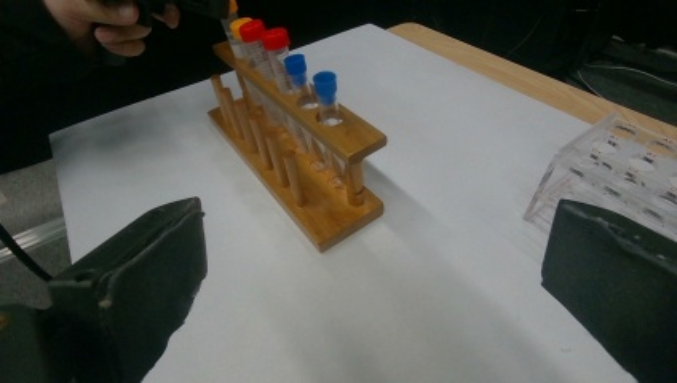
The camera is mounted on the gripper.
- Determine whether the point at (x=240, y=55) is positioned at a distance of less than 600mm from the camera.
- yes
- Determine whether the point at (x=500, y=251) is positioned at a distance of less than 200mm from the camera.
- no
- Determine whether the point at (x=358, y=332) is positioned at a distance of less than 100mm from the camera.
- no
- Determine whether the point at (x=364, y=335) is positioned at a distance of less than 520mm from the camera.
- yes
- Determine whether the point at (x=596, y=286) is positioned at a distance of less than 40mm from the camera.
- no
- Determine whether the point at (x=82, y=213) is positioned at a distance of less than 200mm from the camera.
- no
